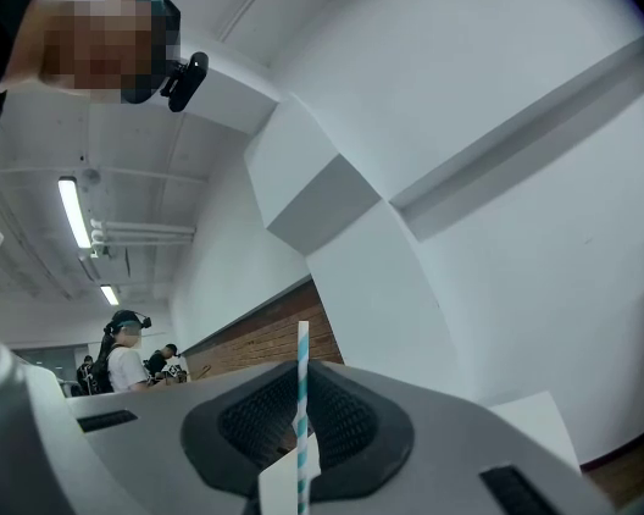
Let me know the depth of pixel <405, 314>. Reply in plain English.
I'd say 0.51 m.
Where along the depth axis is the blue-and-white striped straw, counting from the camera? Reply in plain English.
Approximately 0.09 m.
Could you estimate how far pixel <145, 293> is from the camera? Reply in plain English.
The depth is 3.28 m.
